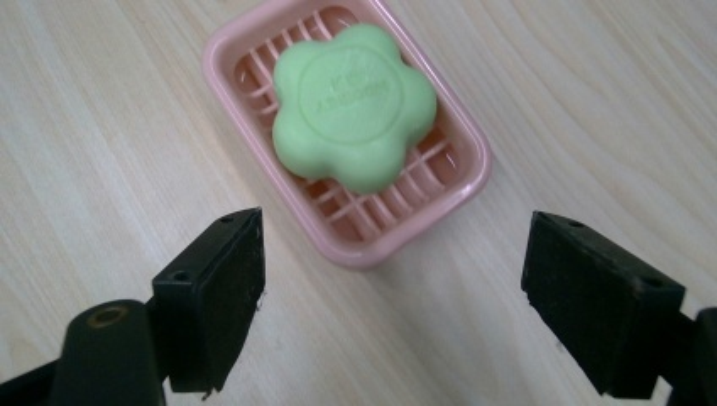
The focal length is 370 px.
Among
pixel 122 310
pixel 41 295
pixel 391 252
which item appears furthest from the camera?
pixel 41 295

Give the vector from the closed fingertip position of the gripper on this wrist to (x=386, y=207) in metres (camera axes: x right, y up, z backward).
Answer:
(0.004, 0.004, -0.053)

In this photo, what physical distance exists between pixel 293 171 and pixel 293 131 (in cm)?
1.8

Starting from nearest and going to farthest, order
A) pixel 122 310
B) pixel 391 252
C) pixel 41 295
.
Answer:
pixel 122 310 < pixel 391 252 < pixel 41 295

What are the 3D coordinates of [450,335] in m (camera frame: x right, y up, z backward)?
(0.044, -0.063, -0.174)

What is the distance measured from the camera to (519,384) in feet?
0.56

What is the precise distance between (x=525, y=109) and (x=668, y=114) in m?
0.08

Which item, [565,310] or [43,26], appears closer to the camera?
[565,310]

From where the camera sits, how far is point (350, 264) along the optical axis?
147 mm

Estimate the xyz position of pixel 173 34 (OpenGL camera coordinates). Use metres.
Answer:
(-0.097, 0.089, -0.193)

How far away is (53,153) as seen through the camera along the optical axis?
18.2cm

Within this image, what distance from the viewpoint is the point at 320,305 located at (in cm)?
17.5

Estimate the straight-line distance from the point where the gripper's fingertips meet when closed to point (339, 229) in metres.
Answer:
0.05

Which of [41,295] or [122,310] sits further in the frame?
[41,295]

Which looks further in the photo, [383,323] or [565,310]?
[383,323]

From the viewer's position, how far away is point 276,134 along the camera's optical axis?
0.455 feet

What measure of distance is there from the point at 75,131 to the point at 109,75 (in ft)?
0.11

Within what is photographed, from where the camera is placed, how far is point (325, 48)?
0.454 ft

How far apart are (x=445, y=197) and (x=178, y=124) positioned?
0.449 ft

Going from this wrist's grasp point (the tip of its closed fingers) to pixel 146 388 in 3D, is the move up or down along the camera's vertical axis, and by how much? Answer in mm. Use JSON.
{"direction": "down", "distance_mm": 18}

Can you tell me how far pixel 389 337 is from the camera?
0.569 ft

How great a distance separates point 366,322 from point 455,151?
3.52 inches

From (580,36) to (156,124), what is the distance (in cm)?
22.9

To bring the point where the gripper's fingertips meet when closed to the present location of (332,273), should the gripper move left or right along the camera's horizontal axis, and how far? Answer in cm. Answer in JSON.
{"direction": "left", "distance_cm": 2.1}

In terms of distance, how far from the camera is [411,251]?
0.18 meters

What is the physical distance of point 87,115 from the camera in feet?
0.61

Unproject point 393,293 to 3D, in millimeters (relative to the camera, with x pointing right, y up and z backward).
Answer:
(17, -44, -176)
